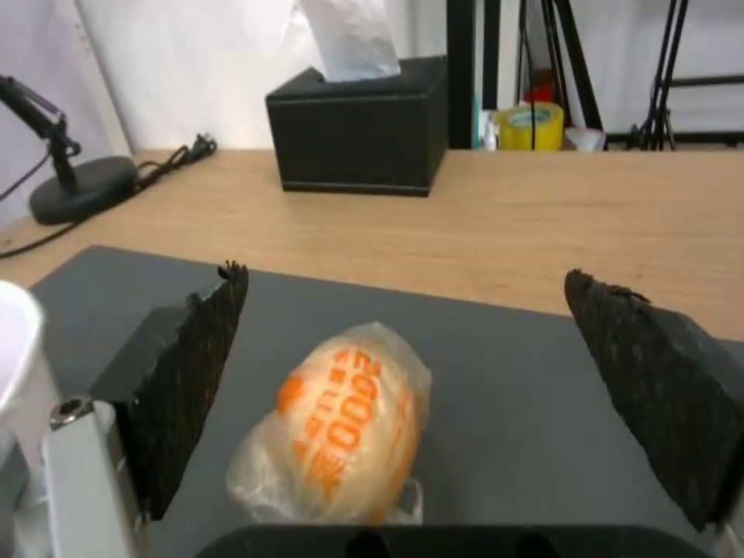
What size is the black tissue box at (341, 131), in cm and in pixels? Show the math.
True size ≈ 22.0 cm
Endpoints: (273, 135), (447, 125)
Apparent size = √((447 - 273)² + (135 - 125)²) = 174 px
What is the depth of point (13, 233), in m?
0.544
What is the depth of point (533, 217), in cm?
37.6
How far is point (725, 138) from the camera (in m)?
2.166
